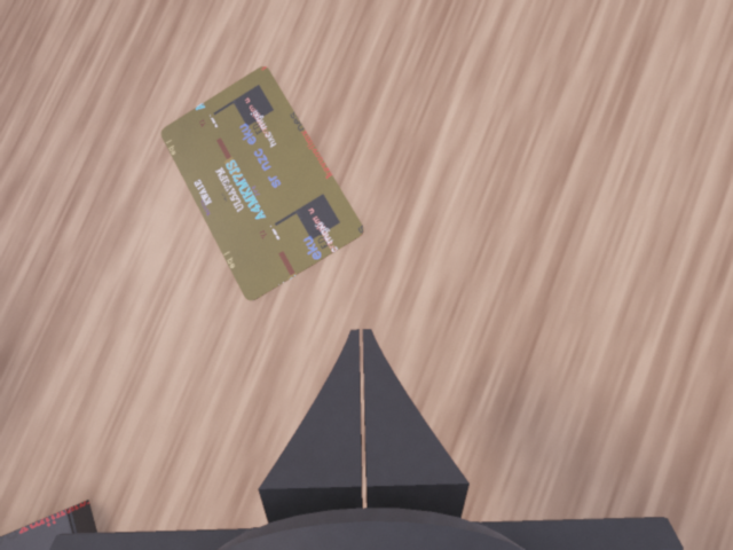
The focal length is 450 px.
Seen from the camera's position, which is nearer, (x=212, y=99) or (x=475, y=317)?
(x=475, y=317)

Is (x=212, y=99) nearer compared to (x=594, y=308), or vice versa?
(x=594, y=308)

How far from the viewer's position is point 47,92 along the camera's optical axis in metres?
0.205

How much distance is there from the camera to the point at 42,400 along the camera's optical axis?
0.183 m

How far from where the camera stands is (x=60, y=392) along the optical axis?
183 mm

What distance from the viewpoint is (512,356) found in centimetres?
16.0

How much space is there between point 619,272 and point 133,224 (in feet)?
0.624

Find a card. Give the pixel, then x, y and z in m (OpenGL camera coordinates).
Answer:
(260,183), at (-0.043, 0.037, -0.183)

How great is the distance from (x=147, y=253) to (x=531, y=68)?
0.170 meters

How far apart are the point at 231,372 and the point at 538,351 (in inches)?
4.49

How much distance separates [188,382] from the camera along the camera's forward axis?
17.6 centimetres

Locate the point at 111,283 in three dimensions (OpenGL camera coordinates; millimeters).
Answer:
(-105, -4, -187)

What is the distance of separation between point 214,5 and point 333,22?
0.182 feet

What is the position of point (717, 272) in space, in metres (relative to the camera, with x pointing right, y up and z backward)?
(0.120, 0.001, -0.155)

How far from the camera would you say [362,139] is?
0.180 m

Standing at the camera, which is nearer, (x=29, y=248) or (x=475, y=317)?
(x=475, y=317)

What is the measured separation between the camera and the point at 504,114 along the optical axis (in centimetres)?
17.4

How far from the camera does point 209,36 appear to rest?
198 mm
